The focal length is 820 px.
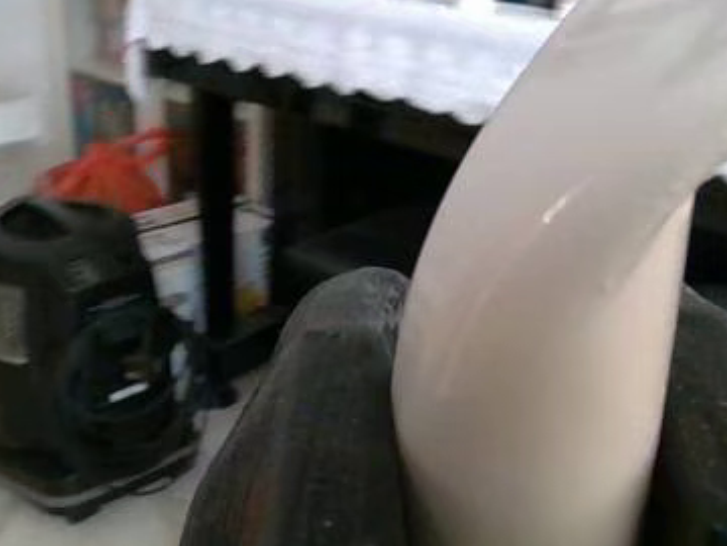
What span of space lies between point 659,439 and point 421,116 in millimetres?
862

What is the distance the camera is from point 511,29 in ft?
2.732

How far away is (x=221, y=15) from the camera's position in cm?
104.4

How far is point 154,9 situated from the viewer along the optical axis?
1113 mm

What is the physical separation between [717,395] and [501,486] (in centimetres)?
1.9

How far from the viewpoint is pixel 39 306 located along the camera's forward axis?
105.0cm

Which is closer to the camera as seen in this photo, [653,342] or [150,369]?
[653,342]

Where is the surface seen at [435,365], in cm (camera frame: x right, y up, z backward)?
(0.5, -0.7, -5.9)

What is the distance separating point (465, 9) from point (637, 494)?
2.984 feet

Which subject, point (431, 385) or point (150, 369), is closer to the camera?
point (431, 385)

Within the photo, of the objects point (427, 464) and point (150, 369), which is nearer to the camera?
point (427, 464)

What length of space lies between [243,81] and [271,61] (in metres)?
0.065

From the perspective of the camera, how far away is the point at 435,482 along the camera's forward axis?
6.2 cm

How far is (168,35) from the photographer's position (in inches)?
43.48

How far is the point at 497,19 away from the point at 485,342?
84.5 cm

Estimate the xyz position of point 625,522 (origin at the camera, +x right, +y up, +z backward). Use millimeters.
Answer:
(20, -19, -62)

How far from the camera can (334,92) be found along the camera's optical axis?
3.179 feet

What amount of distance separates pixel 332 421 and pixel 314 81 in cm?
94.4

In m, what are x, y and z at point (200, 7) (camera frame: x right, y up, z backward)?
(-0.208, 0.340, -1.063)

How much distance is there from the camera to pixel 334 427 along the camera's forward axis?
0.062 meters

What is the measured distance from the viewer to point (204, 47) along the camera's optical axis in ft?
3.505
